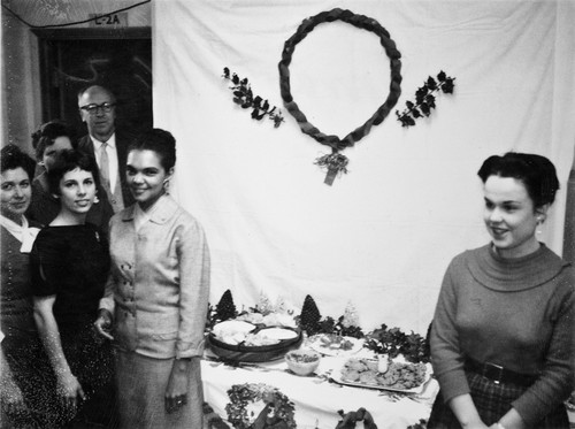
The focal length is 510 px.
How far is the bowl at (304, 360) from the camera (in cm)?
227.1
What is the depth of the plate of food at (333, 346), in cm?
257.2
